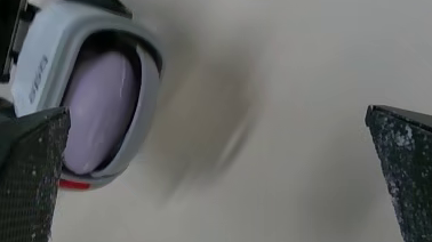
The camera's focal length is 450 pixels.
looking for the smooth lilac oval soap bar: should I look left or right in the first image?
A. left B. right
A

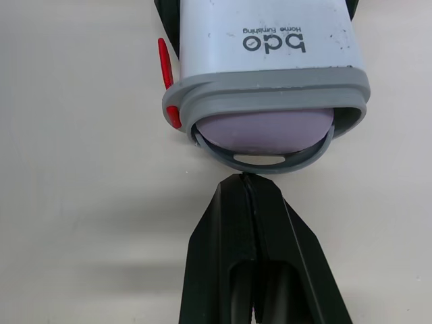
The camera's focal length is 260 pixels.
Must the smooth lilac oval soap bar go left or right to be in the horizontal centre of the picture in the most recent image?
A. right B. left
B

